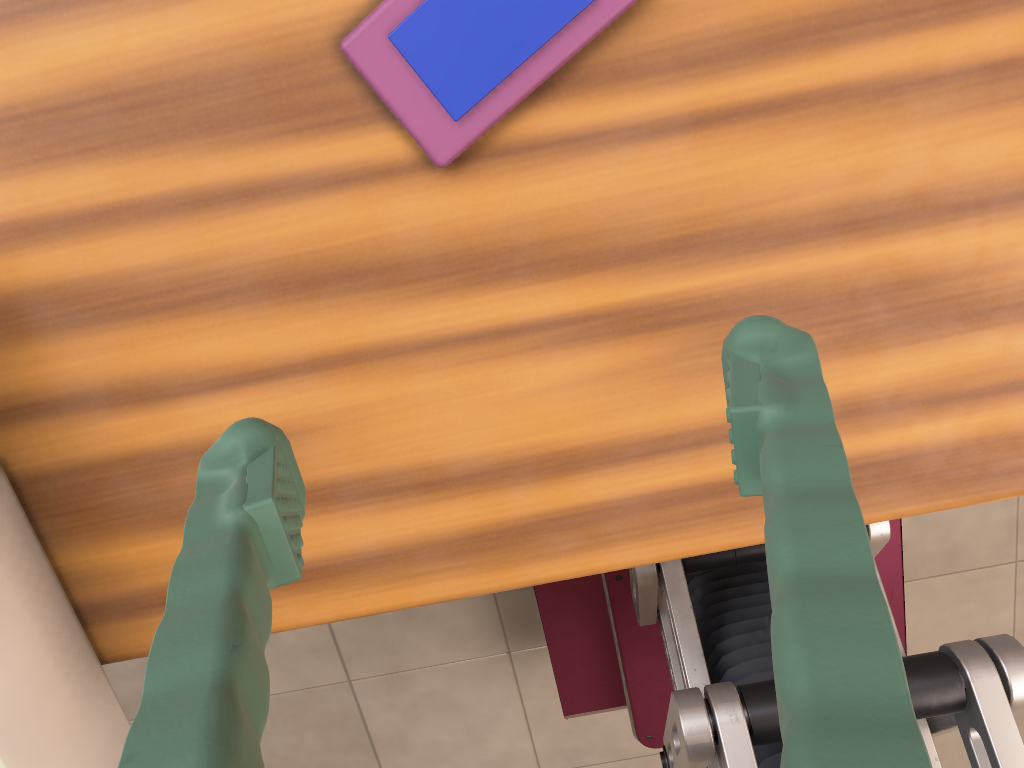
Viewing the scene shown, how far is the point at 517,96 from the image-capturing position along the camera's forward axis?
34.2cm

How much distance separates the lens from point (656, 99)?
35.2 cm

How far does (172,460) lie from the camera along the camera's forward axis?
0.41 meters

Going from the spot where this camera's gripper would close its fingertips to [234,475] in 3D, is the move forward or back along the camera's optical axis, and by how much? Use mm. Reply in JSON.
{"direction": "back", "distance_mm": 21}

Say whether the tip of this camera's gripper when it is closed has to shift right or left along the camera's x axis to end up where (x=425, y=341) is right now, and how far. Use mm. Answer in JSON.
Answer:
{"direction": "left", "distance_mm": 43}

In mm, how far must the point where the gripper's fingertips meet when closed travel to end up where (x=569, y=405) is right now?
234

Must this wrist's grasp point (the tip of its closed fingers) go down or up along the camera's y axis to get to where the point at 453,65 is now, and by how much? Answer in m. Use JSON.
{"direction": "up", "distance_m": 0.148}

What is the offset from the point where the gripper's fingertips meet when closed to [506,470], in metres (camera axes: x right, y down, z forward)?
(-0.002, 0.040, 0.245)

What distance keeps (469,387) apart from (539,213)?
97mm

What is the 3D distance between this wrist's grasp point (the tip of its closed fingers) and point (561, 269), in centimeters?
21.7

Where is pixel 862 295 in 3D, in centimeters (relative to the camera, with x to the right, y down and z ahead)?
(17.8, -4.5, 38.6)

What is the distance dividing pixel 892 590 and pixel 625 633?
400 millimetres

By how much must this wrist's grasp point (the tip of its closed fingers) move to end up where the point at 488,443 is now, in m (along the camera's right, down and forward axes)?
(-0.012, 0.025, 0.239)

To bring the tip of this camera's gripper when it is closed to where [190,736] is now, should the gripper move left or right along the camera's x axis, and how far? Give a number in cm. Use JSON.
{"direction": "left", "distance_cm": 3.5}

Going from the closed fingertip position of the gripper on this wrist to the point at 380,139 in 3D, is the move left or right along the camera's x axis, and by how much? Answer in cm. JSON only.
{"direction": "left", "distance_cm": 6.0}

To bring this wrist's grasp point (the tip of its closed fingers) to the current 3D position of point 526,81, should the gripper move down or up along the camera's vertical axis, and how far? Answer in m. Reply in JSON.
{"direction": "up", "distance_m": 0.143}

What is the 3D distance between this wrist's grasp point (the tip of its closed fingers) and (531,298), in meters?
0.22

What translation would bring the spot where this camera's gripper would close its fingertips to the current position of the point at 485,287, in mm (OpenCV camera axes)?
(-12, -56, 209)

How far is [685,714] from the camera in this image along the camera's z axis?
56.7cm

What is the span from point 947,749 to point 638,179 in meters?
1.58
